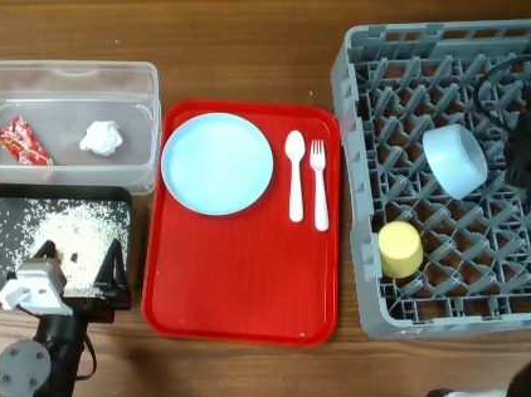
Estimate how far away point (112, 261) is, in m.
0.703
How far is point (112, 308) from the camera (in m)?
0.722
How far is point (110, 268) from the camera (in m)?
0.693
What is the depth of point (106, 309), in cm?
71.0
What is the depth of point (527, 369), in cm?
46.9
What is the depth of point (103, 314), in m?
0.695
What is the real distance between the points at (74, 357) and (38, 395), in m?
0.092
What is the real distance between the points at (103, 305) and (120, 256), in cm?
6.5
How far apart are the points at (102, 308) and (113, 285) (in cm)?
5.1
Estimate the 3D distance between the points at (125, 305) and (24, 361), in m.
0.157
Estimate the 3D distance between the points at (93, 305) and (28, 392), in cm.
13.0
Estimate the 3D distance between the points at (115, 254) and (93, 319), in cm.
8.5
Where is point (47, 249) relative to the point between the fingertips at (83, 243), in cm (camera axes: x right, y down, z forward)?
-4.9, 0.8, 0.4
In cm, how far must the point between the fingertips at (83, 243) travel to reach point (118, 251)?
5.4
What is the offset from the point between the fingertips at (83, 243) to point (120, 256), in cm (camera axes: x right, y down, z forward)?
5.1, 1.7, -1.8
